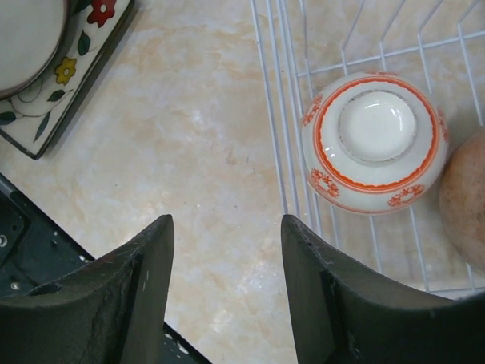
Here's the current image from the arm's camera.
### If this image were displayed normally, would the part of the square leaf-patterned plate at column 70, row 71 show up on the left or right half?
left

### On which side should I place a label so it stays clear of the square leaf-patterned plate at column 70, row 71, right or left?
right

